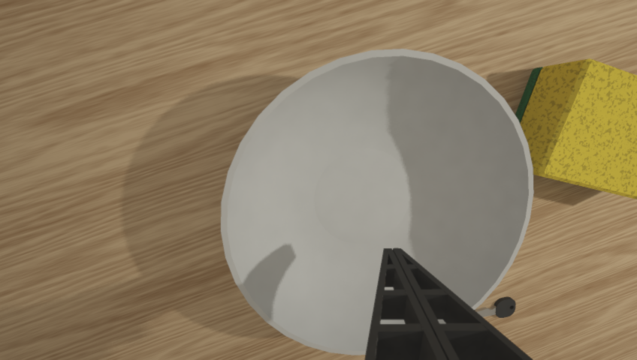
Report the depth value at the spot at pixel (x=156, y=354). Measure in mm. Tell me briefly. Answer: Relative to the camera, the spot at pixel (x=156, y=354) sits at a depth of 199mm.
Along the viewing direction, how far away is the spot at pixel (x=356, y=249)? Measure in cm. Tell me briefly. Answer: In camera coordinates, the spot at pixel (x=356, y=249) has a depth of 19.5cm.
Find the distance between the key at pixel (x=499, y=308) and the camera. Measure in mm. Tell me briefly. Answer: The distance from the camera to the key at pixel (x=499, y=308) is 230mm.
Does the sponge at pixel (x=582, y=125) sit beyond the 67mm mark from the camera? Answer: Yes.
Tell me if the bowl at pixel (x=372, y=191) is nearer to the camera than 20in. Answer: Yes.
